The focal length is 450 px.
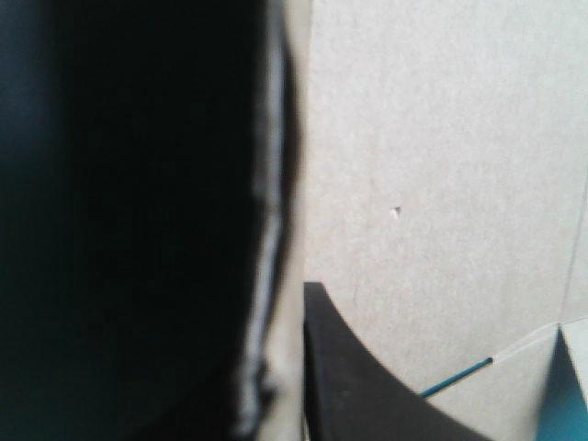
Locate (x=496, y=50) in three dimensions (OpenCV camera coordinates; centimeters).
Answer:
(7.3, -5.2, 16.2)

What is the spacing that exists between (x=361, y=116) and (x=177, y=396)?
0.091 metres

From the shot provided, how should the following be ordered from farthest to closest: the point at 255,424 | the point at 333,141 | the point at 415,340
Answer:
1. the point at 415,340
2. the point at 333,141
3. the point at 255,424

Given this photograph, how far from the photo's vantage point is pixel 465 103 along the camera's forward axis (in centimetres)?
16.2

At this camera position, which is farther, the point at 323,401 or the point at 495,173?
the point at 495,173

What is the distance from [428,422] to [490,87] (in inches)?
5.42

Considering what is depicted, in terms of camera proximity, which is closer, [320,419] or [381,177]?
[320,419]

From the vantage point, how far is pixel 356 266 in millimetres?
157

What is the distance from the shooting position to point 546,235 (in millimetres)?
220

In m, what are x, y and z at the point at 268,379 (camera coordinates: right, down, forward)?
(-0.004, 0.030, 0.075)

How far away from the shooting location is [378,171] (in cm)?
14.9

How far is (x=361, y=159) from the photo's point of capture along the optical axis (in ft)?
0.469

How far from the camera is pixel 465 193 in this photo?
178 millimetres

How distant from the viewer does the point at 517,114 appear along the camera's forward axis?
180mm

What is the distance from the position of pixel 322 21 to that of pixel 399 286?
101 mm

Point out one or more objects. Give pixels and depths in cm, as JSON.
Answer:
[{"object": "board", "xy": [441, 185], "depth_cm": 16.8}]

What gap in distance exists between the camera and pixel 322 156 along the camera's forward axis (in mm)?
134

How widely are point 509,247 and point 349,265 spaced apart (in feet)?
0.308
